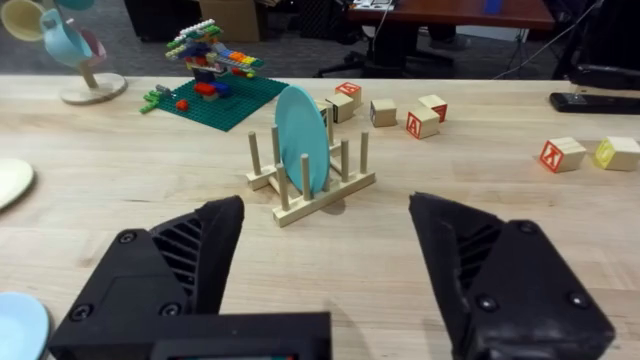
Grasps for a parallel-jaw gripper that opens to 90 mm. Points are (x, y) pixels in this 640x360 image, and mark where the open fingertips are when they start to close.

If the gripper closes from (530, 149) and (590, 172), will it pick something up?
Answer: Yes

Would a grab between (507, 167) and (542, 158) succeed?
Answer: No

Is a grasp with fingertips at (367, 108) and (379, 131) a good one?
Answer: Yes

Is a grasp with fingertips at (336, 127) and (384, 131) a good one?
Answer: No

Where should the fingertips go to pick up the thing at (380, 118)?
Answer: [[360, 115], [406, 120]]

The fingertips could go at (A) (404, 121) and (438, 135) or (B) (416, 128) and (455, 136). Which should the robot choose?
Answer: A

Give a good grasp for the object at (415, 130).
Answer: [[404, 115], [452, 135]]

